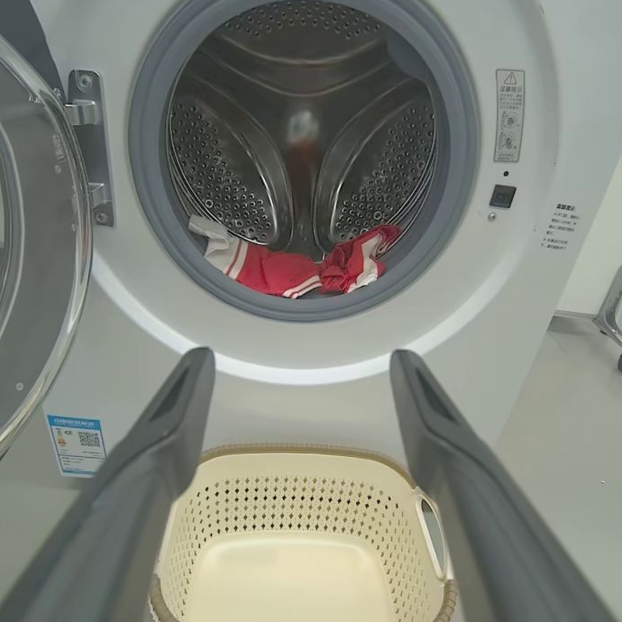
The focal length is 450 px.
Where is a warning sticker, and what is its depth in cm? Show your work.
Pixel: (511, 77)
Endpoints: (508, 162), (511, 71)
Size in pixels = √((511 − 508)² + (162 − 71)²) = 91 px
Physical size ≈ 7.7 cm
Depth = focal length × physical size ÷ size in pixels = 450 × 7.7 ÷ 91 = 38.1 cm
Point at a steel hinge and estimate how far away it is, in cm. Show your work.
Pixel: (86, 100)
Endpoints: (80, 70), (96, 225)
Size in pixels = √((96 − 80)² + (225 − 70)²) = 156 px
Physical size ≈ 13.6 cm
Depth = focal length × physical size ÷ size in pixels = 450 × 13.6 ÷ 156 = 39.2 cm
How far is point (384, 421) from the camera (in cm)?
56.7
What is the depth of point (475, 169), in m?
0.423
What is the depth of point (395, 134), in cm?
73.9
